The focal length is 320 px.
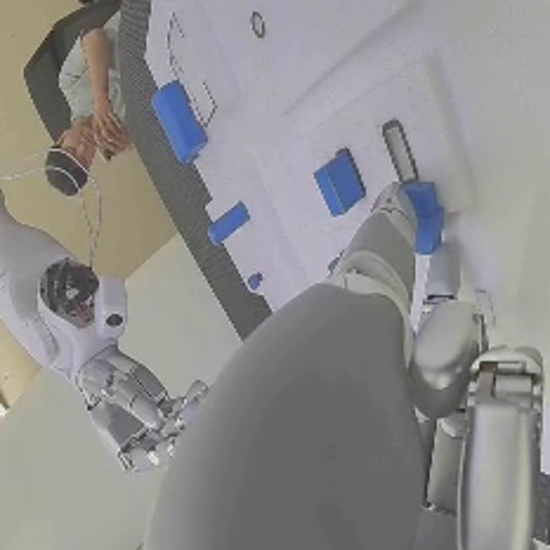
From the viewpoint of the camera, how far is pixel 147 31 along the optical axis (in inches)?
13.68

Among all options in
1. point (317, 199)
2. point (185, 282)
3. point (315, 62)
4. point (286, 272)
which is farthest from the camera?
point (185, 282)

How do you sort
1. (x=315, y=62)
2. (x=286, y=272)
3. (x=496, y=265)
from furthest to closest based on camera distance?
1. (x=286, y=272)
2. (x=315, y=62)
3. (x=496, y=265)

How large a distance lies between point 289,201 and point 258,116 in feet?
0.179

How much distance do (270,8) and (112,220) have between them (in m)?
1.423

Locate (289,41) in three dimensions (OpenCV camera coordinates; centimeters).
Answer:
(0.2, -9.3, 14.9)

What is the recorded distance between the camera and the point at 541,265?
0.095 meters

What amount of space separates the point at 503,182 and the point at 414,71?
48 mm

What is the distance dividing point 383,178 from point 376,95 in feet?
0.104

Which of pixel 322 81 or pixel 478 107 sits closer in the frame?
pixel 478 107

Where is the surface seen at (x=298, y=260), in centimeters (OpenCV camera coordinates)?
(2.0, -1.0, 28.2)

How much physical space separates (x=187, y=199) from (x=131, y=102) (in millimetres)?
192

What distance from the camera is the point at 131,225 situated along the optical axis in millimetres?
1434

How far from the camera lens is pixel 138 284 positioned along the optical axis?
145.5 centimetres

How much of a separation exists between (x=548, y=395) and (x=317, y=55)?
177 millimetres

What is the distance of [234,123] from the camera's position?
254mm

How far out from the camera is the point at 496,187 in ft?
0.327

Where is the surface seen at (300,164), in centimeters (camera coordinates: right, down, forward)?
(1.5, -5.6, 20.0)

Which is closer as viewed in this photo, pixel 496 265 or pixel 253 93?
pixel 496 265

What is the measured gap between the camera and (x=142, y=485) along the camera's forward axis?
1475 mm

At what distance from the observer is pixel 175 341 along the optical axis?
152.0 centimetres

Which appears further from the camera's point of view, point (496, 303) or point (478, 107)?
point (496, 303)

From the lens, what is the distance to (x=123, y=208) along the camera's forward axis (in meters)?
1.400
